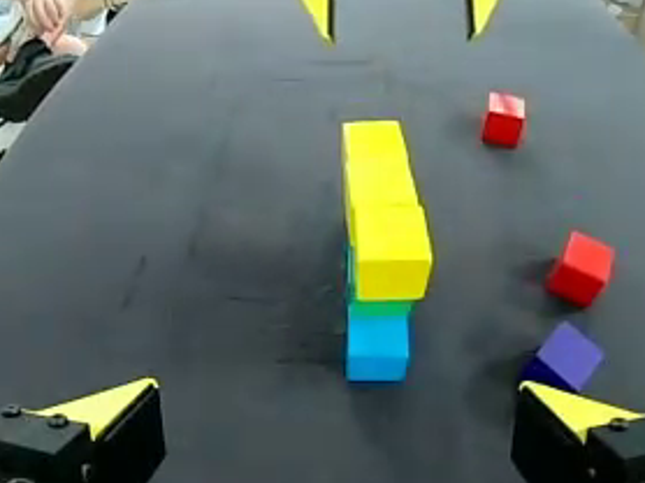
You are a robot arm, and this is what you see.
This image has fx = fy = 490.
If the red cube at 583,268 tows the centred yellow cube at 388,235 behind it, which way is the pair heading in the image, left or right?
right
Which way, right or left in the image, would the centred yellow cube at 388,235 be shoved if the purple cube at 569,361 were pushed straight into it?
left
Would pulling the purple cube at 569,361 toward the blue cube at 377,351 mean dragging it to the left in the image?
yes
Rejecting the object shown lower in the frame, which of the centred yellow cube at 388,235 or the blue cube at 377,351 would be chosen?
the centred yellow cube
With the gripper at the image centre, which of its sides is less likely to bump the red cube at 583,268, left or right?
left
